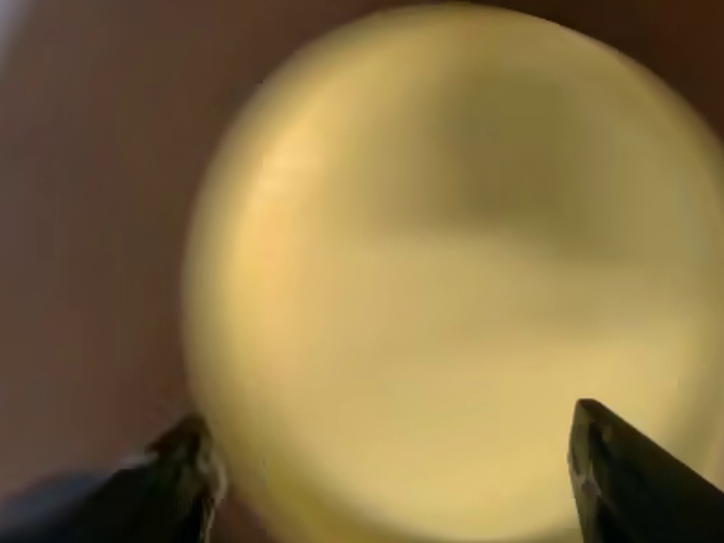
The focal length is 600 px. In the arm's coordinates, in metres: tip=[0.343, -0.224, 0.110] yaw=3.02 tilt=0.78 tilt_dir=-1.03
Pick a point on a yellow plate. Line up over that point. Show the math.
Yellow plate: at (484, 258)
Spot straight below the gripper: (563, 396)
Gap right in the picture ≈ -0.026 m
Gap up in the picture ≈ 0.045 m
Picture right, in the arm's axes = (cos(yaw), sin(yaw)) = (cos(3.02), sin(3.02)) = (-0.993, 0.121)
Picture up, in the arm's axes = (-sin(yaw), cos(yaw)) = (-0.121, -0.993)
Move = gap right × picture right + gap up × picture up = -0.026 × (-0.993, 0.121) + 0.045 × (-0.121, -0.993) = (0.020, -0.048) m
Goal = tip + move = (0.343, -0.224) + (0.020, -0.048) = (0.363, -0.272) m
Length of the move = √(0.020² + (-0.048)²) = 0.052 m
Lined up before the move (within 0.02 m)? 0.052 ≥ 0.02, so no
